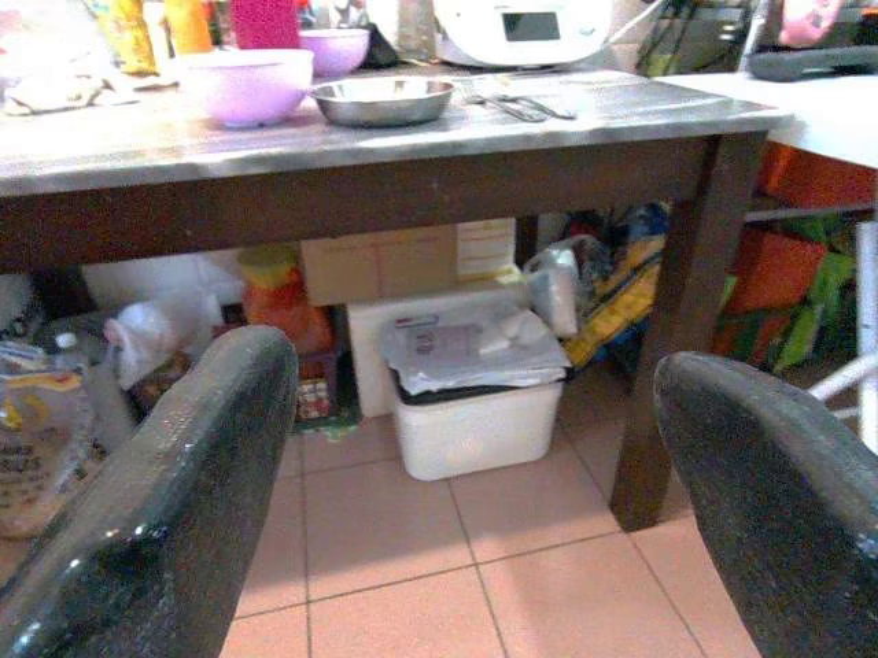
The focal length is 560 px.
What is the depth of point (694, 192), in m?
0.639
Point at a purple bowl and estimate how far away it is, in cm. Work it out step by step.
Location: (242, 103)
Opposite edges: (181, 88), (307, 88)
Span in the image = 307 − 181 = 126 px
Actual span ≈ 11.9 cm
Distance from the camera = focal length × actual span / span in the image = 560 × 11.9 / 126 = 52.9 cm
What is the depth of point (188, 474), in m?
0.062
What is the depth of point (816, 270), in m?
1.126
